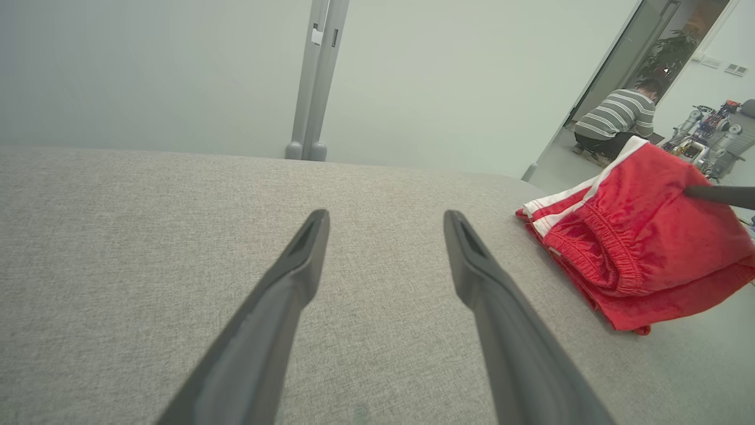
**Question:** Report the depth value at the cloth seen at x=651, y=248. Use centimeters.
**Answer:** 27.0

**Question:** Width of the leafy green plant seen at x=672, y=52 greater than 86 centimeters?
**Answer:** no

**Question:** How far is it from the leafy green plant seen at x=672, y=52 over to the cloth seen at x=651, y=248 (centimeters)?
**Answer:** 411.7

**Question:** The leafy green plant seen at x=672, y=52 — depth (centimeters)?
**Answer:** 281.5

